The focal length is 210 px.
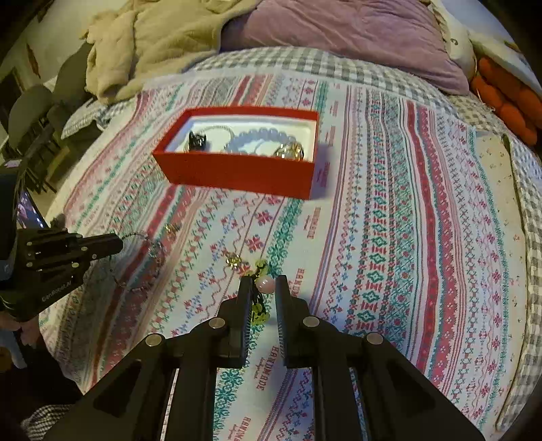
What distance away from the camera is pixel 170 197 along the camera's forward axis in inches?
10.48

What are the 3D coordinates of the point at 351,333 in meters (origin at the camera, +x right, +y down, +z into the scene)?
(0.081, 0.098, 0.165)

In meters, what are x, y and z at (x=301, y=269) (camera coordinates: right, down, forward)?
(0.036, 0.040, 0.203)

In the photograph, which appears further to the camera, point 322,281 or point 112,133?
point 112,133

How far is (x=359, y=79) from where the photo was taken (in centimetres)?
34.4

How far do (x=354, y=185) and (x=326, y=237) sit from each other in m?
0.086

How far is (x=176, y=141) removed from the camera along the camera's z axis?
257mm

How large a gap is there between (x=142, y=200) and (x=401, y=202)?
14.18 inches

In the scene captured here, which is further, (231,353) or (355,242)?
(355,242)

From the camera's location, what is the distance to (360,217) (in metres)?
0.222

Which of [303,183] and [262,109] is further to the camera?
[262,109]

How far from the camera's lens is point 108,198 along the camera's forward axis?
0.282 meters

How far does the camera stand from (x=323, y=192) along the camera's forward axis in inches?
9.82

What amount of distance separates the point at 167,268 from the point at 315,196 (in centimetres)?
19.7

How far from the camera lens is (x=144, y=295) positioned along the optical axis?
0.203 m

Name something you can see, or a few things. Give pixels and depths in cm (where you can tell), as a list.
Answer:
- red box [236, 173]: 23.2 cm
- patterned bedspread [389, 237]: 20.3 cm
- pink bead [265, 283]: 12.3 cm
- pale blue bead bracelet [261, 137]

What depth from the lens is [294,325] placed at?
0.080 meters

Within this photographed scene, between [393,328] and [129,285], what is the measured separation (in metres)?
0.298
